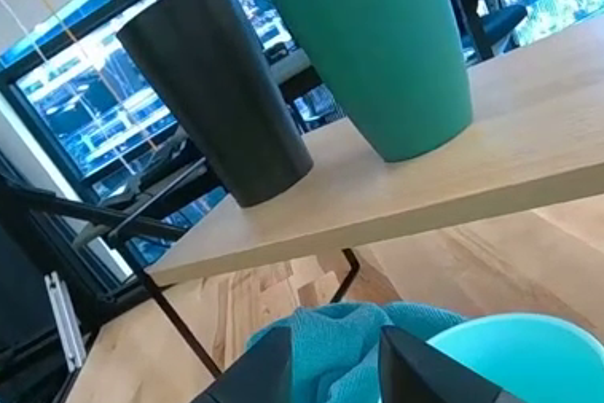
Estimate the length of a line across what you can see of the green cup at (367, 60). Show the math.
True span ≈ 7.2 cm
Opposite edges: (318, 74), (459, 35)
Span in pixels = √((459 - 318)² + (74 - 35)²) = 146 px
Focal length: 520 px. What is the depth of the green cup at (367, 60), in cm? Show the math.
Distance = focal length × true span / span in pixels = 520 × 7.2 / 146 = 25.6 cm
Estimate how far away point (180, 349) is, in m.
0.58
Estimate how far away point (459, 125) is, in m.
0.27
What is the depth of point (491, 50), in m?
3.05
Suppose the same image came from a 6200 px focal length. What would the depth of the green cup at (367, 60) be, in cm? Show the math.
Distance = focal length × true span / span in pixels = 6200 × 7.2 / 146 = 305.8 cm
